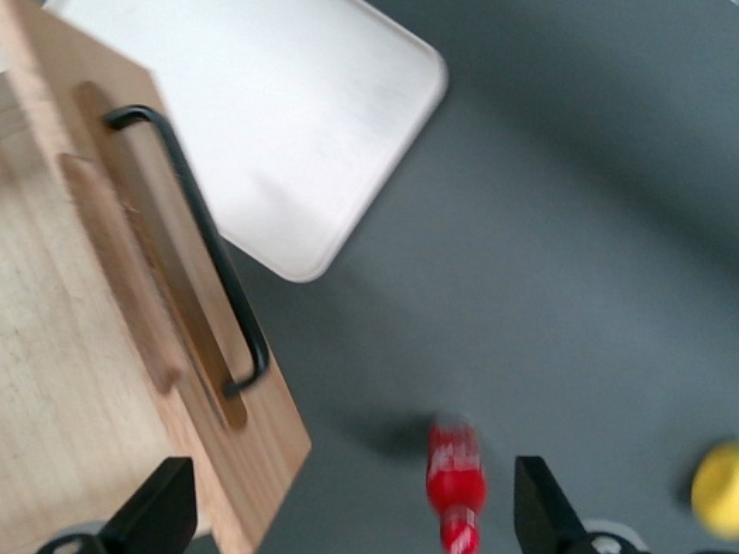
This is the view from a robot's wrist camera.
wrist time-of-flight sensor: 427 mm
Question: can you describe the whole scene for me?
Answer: a wooden drawer or cabinet piece with a black handle sits on the left, next to a white tray or board with rounded corners, all on a dark grey surface. a small red bottle lies near the bottom between two black gripper fingers. part of a round yellow object shows at the right edge.

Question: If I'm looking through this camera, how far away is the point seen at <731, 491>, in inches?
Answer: Depth: 19.5 inches.

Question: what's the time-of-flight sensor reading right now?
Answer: it's reading 427 mm.

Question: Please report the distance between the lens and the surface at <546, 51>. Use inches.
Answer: Approximately 20.0 inches.

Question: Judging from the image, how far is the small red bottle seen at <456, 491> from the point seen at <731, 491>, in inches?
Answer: Approximately 11.0 inches.

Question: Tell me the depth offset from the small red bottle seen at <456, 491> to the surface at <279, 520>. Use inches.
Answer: Approximately 6.9 inches.

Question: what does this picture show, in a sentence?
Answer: a robot gripper's view of a grey surface with a wooden piece that has a black handle, a white flat tray or board, a little red bottle and something round and yellow.

